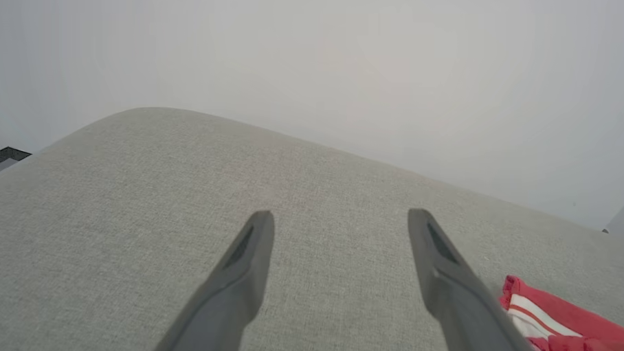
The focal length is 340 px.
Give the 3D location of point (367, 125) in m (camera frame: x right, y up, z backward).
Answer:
(0.114, 0.103, -0.685)

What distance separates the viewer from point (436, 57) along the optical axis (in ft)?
1.948

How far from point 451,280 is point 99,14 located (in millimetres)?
827

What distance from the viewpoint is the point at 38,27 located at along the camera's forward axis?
726mm

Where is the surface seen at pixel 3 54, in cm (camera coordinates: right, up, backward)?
(-66.9, 26.3, -77.2)

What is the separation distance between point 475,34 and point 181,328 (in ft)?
2.119

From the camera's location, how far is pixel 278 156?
42.5cm

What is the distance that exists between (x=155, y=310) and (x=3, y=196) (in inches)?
7.37

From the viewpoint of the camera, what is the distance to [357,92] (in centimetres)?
65.6

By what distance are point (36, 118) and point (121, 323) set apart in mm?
860

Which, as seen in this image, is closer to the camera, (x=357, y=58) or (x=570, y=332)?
(x=570, y=332)

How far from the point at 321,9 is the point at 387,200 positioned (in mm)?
396

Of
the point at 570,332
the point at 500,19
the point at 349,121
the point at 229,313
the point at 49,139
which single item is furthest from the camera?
the point at 49,139

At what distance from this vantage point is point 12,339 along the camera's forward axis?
7.58 inches

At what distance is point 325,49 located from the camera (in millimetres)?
630

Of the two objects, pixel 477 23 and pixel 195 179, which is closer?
pixel 195 179

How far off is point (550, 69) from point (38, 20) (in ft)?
3.276

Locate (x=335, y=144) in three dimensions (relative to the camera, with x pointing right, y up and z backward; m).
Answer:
(0.050, 0.066, -0.717)

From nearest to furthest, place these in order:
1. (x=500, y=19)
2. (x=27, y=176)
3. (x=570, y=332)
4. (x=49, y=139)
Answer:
1. (x=570, y=332)
2. (x=27, y=176)
3. (x=500, y=19)
4. (x=49, y=139)

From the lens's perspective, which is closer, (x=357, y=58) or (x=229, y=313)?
(x=229, y=313)

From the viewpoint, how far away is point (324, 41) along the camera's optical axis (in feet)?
2.045

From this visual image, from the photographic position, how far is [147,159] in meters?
0.367

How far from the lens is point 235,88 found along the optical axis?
0.705 metres
